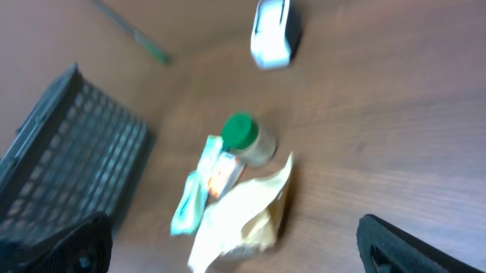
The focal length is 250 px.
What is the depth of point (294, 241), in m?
0.35
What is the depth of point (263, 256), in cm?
36.7
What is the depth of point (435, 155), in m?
0.29
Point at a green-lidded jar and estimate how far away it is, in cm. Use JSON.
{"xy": [248, 139], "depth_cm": 39.5}
